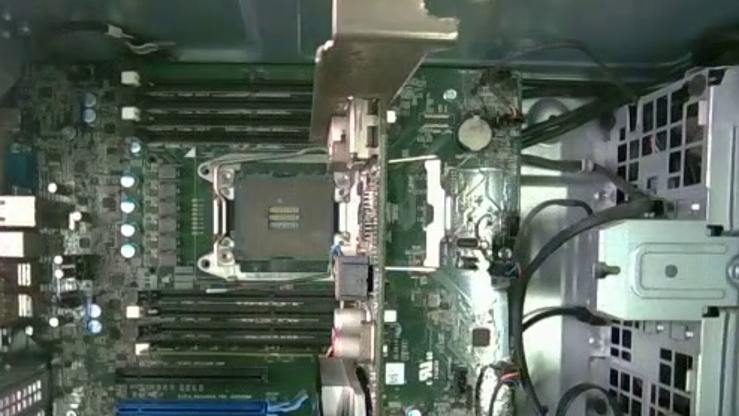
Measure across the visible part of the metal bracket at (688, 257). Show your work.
True size ≈ 4.8 cm
Endpoints: (688, 220), (688, 319)
Size in the image = 319 - 220 = 99 px
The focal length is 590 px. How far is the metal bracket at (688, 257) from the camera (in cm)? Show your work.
Distance from the camera = focal length × true size / size in the image = 590 × 4.8 / 99 = 28.6 cm
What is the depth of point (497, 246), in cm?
35.8
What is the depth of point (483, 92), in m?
0.353
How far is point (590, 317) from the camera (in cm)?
37.1
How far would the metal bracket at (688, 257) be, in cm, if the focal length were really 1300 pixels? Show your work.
Distance from the camera = focal length × true size / size in the image = 1300 × 4.8 / 99 = 63.0 cm
